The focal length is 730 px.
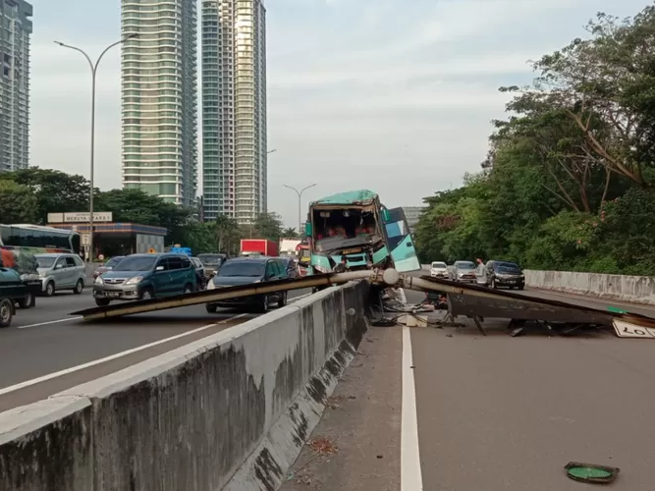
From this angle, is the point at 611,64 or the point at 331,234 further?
the point at 611,64

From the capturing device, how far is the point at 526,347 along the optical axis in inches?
533

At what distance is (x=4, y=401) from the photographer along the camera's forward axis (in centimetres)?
822

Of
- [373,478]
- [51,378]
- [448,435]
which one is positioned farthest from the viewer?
[51,378]

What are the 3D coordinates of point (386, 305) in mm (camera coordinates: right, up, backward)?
(1866, -1913, -23017)

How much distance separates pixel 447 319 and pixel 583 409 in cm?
989

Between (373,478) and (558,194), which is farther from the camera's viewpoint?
(558,194)

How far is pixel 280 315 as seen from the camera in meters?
6.82

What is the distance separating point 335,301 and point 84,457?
8.88 meters

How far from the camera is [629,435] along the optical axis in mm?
6746

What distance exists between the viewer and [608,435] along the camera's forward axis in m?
6.75

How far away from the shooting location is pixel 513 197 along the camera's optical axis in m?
57.9

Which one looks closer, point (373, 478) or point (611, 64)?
point (373, 478)

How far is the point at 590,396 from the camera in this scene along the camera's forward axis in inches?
340

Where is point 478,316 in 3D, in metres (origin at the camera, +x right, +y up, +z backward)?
(3.18, -1.50, -15.24)

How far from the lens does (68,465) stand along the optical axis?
2.67 m

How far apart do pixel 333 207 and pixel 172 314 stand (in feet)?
25.8

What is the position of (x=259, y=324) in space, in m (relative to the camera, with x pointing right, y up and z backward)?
(-0.55, -0.64, -5.90)

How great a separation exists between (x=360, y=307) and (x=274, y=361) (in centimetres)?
1047

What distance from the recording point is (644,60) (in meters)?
34.0

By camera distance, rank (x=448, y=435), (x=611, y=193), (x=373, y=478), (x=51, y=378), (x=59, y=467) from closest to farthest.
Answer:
(x=59, y=467), (x=373, y=478), (x=448, y=435), (x=51, y=378), (x=611, y=193)

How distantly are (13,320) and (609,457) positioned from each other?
15.7 metres

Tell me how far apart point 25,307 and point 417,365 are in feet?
50.1
